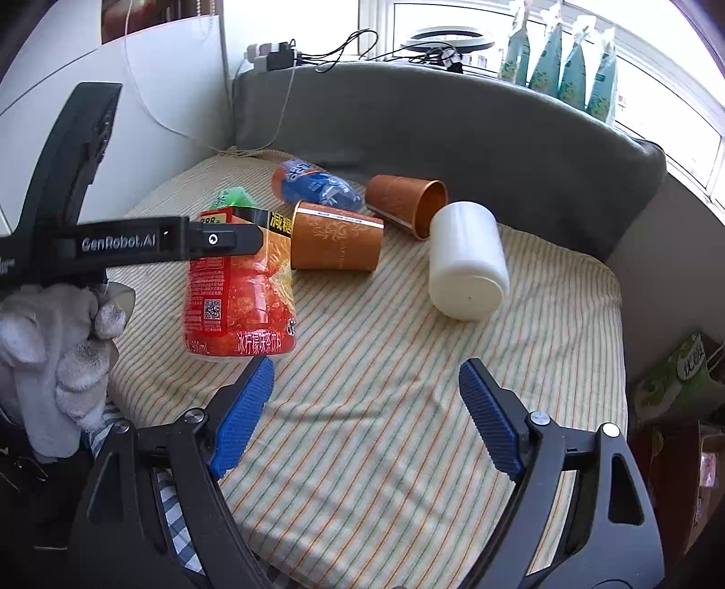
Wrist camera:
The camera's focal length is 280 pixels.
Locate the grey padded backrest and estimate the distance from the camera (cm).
(x=453, y=126), 33.4 cm
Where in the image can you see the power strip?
(x=281, y=56)
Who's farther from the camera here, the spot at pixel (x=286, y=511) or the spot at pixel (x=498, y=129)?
Looks like the spot at pixel (x=498, y=129).
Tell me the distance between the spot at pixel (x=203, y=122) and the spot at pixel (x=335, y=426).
Just about 69.9 cm.
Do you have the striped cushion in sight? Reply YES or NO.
YES
